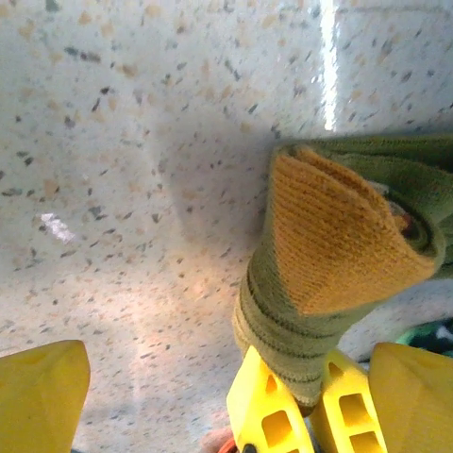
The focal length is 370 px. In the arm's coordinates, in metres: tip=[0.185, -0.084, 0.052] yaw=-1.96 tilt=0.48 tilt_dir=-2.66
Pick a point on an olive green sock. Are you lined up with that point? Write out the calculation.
Olive green sock: pixel (364, 235)
Where the gripper would land: (178, 240)
Error right in the picture ~ 0.039 m
Error up in the picture ~ 0.024 m
Picture right, in the arm's axes = (cos(yaw), sin(yaw)) = (cos(-1.96), sin(-1.96)) = (-0.379, -0.925)
Picture up, in the arm's axes = (-sin(yaw), cos(yaw)) = (0.925, -0.379)
Move = error right * picture right + error up * picture up = 0.039 * (-0.379, -0.925) + 0.024 * (0.925, -0.379) = (0.007, -0.045) m
Goal = tip + move = (0.185, -0.084) + (0.007, -0.045) = (0.192, -0.129) m
Length of the move = sqrt(0.007**2 + (-0.045)**2) = 0.046 m
Lined up (within 0.02 m)? 0.046 >= 0.02, so no
